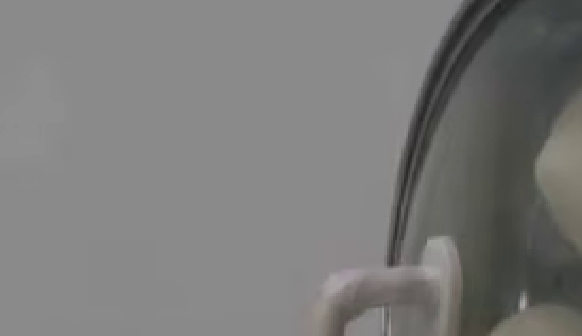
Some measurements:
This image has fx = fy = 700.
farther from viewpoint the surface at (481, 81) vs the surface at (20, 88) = the surface at (20, 88)
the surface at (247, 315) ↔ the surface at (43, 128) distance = 196 millimeters
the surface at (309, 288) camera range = 503 millimeters
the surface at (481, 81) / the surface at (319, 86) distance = 228 millimeters
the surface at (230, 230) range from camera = 498 millimeters
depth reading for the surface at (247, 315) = 492 millimeters
